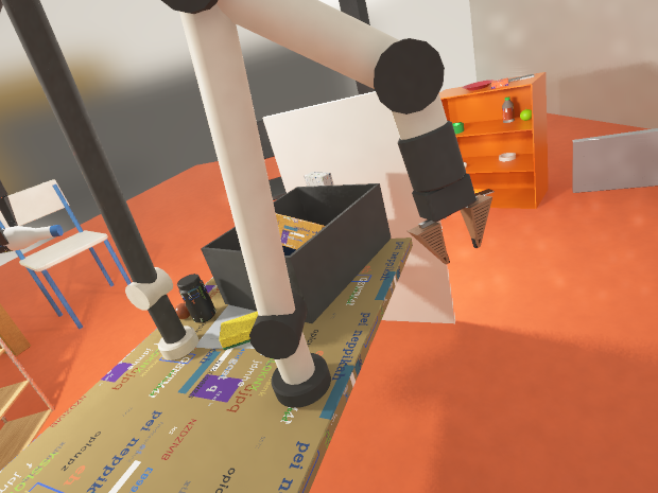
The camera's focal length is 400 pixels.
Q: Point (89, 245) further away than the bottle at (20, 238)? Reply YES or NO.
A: YES
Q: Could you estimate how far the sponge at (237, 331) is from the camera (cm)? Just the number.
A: 86.9
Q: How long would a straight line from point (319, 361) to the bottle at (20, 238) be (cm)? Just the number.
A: 83.2
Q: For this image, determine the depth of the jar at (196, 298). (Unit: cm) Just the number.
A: 96.3
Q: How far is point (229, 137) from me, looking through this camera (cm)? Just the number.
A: 48.9
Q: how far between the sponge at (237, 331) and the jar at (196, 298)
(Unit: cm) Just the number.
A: 16.4
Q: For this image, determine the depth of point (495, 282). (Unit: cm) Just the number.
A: 183.0
